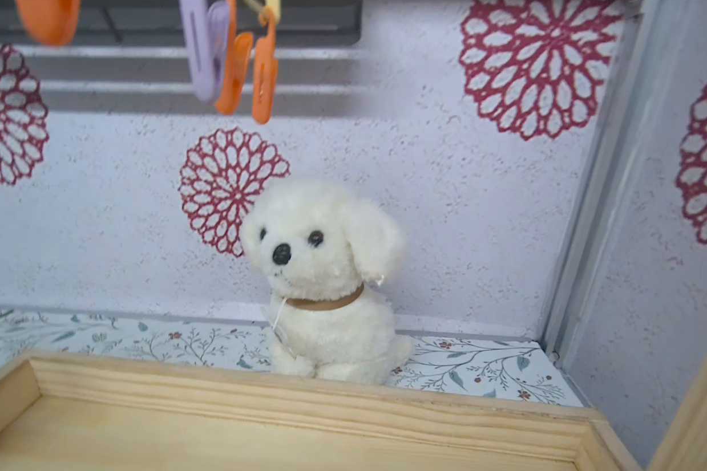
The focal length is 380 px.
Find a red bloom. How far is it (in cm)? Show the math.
Pixel: (541, 30)
Edge pixels: (460, 56), (609, 63)
Size in pixels = sqrt((609 - 460)**2 + (63 - 56)**2) = 149 px
Real size ~ 16.9 cm
Distance = focal length * real size / size in pixels = 380 * 16.9 / 149 = 43.1 cm
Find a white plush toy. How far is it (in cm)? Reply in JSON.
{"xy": [320, 239], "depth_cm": 34.2}
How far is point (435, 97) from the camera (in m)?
0.476
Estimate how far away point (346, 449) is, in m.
0.358
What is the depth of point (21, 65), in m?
0.500
